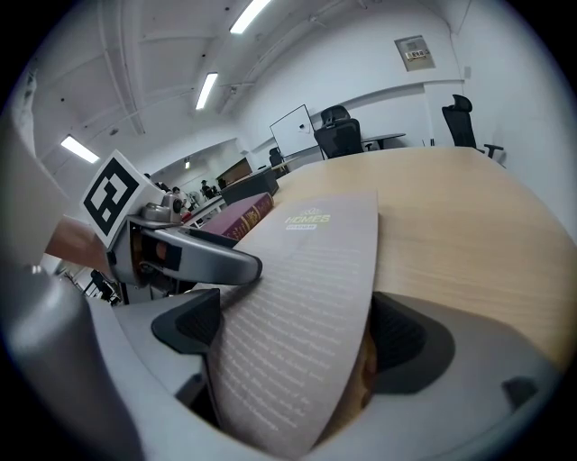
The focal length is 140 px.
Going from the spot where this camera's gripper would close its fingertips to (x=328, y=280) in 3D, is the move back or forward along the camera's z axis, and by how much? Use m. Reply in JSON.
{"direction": "back", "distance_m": 0.030}

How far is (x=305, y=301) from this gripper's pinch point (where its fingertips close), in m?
0.042

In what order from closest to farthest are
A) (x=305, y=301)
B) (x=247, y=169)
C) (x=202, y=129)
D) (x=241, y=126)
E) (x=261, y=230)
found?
(x=305, y=301), (x=261, y=230), (x=202, y=129), (x=241, y=126), (x=247, y=169)

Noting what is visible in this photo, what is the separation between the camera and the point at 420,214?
0.483 feet

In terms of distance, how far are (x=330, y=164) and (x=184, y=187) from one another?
23.926 ft

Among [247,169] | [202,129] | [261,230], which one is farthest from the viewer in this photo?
[247,169]

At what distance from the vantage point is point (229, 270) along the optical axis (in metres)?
0.097

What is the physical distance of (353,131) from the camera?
42.96 inches

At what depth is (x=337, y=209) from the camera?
0.128 m

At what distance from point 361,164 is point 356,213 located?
45.6 centimetres

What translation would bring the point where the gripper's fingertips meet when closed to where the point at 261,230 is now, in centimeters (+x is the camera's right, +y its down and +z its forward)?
(-4.1, -4.9, 8.9)

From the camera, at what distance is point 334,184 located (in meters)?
0.362

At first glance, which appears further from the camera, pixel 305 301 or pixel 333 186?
pixel 333 186

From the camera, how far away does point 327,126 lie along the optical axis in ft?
3.793

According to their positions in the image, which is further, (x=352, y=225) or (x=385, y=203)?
(x=385, y=203)

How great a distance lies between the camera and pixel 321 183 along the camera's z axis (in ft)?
1.343

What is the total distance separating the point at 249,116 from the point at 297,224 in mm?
4720

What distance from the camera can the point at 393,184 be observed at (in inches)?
9.58

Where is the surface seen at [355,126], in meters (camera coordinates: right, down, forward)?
(0.581, -0.956, 1.045)

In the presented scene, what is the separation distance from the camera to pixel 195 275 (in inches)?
3.41

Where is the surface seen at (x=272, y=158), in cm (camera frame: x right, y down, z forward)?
(-55.7, -179.0, 329.6)

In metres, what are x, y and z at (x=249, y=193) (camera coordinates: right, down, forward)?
(-0.166, -0.128, 0.482)

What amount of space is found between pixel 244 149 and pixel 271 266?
5.223m

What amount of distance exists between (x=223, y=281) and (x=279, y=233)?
0.214ft

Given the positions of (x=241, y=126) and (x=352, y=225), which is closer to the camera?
(x=352, y=225)

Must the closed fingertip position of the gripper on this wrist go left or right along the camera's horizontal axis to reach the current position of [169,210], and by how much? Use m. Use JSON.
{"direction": "left", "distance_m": 0.125}

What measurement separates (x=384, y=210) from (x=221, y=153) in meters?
7.231
